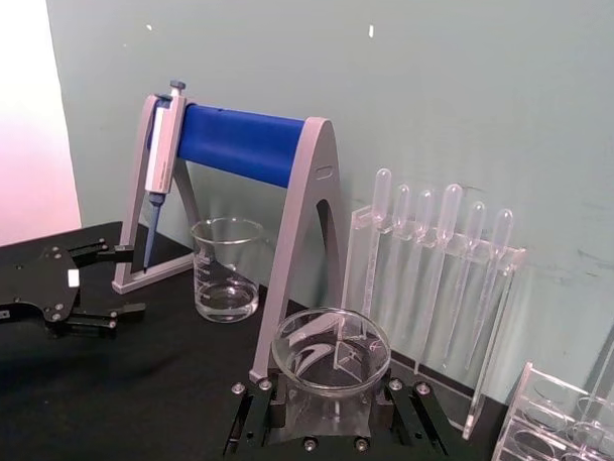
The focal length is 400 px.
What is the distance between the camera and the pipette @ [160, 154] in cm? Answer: 48.0 centimeters
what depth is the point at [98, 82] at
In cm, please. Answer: 79.9 centimeters
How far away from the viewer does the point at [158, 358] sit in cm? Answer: 44.7 centimeters
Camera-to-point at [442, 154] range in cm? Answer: 39.5 centimeters
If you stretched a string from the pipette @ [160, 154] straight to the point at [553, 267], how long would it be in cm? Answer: 43.7 centimeters
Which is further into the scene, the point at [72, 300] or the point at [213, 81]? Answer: the point at [213, 81]
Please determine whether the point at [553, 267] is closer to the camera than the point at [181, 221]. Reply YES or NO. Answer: YES
